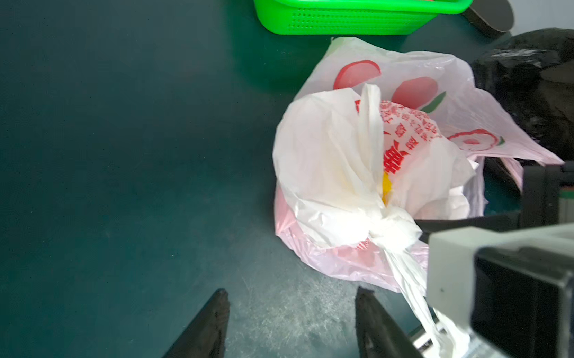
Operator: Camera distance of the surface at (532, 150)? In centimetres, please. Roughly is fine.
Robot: 23 centimetres or so.
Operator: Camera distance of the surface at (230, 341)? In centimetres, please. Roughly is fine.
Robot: 27 centimetres or so.
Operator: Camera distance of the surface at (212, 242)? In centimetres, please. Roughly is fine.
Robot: 28 centimetres or so.
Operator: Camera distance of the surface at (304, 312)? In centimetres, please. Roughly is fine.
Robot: 29 centimetres or so.
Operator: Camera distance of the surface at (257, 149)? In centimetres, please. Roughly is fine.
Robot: 32 centimetres or so.
